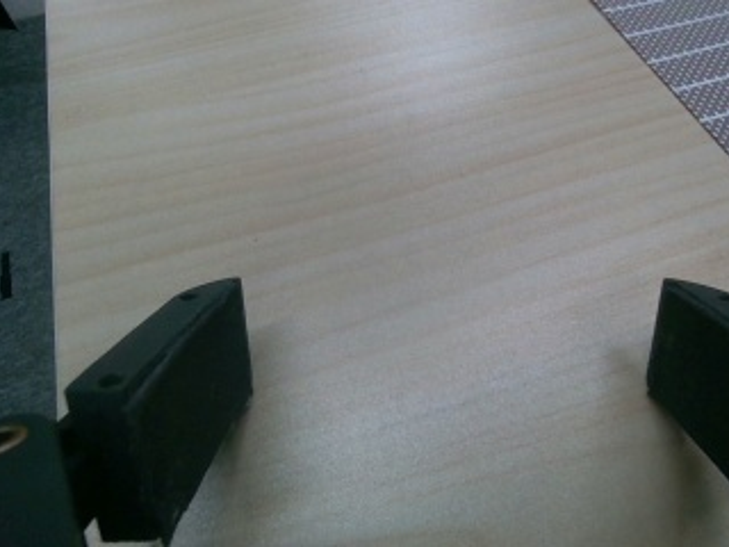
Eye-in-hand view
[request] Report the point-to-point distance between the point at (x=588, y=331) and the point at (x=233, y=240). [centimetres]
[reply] Around 8.4 centimetres.
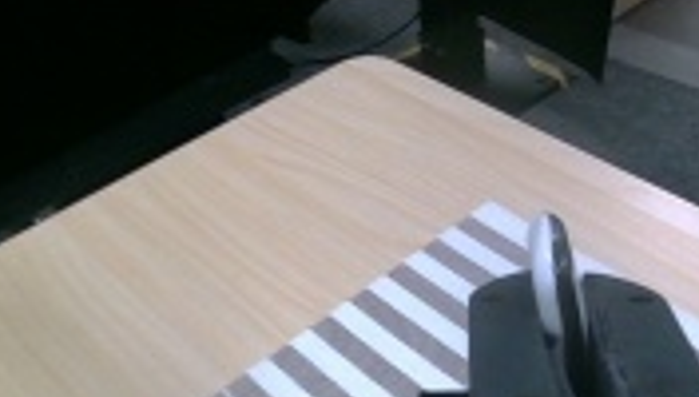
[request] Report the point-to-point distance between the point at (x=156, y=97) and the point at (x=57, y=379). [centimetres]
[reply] Around 123.4 centimetres.
